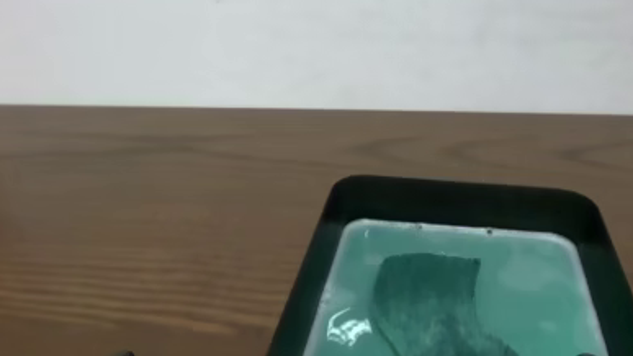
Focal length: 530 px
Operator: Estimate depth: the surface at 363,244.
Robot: 38.5cm
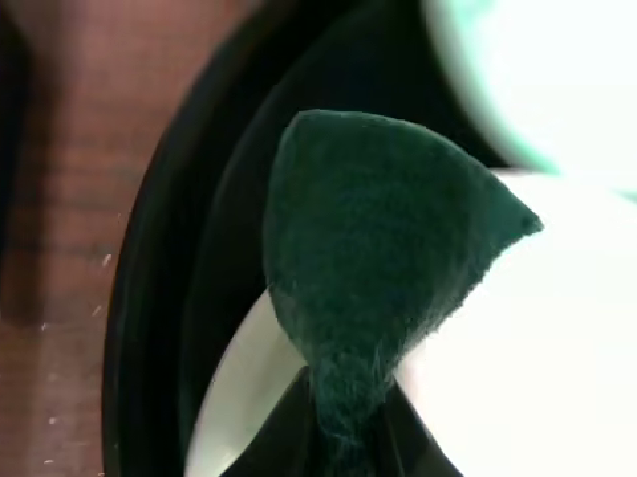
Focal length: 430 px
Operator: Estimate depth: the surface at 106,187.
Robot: 13.8cm
